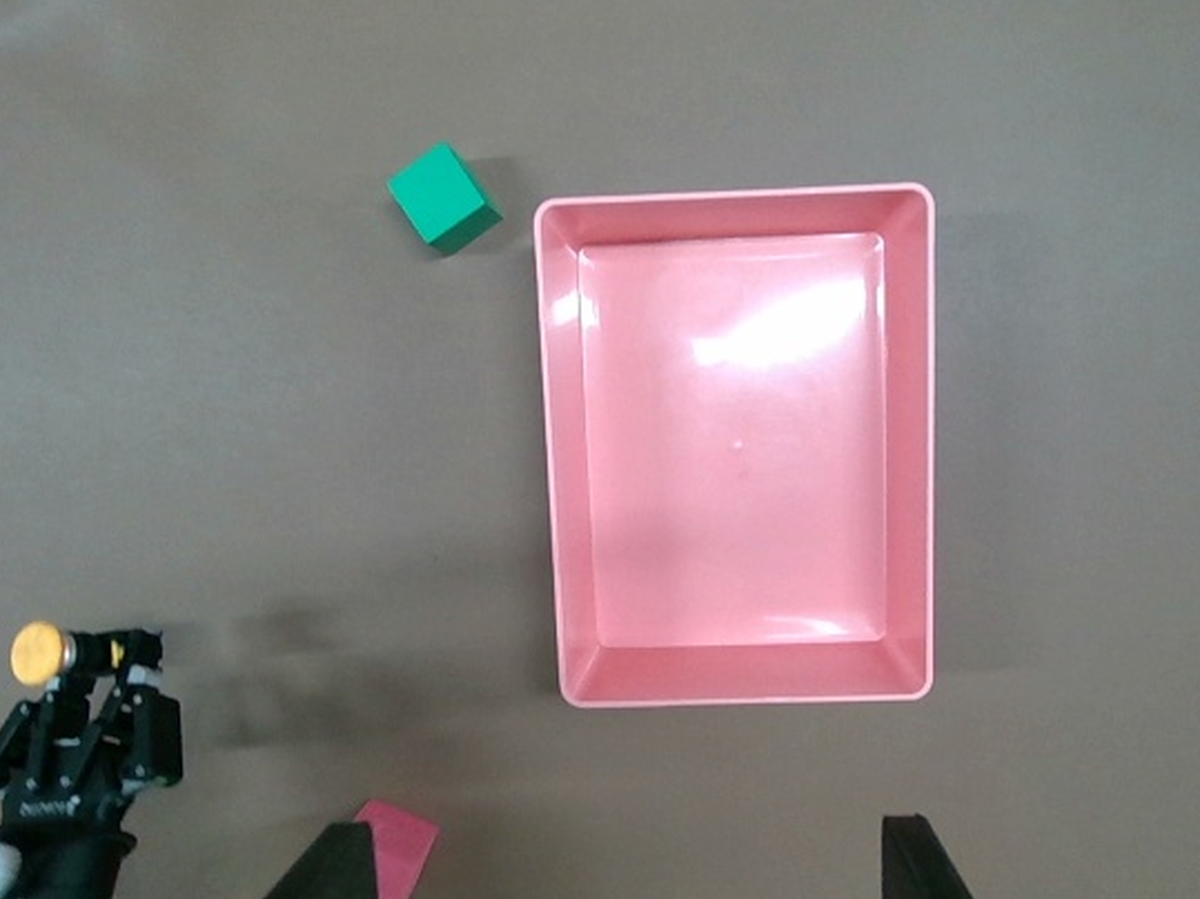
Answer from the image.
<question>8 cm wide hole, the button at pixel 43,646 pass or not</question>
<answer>Yes.</answer>
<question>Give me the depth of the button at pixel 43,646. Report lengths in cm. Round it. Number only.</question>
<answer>52</answer>
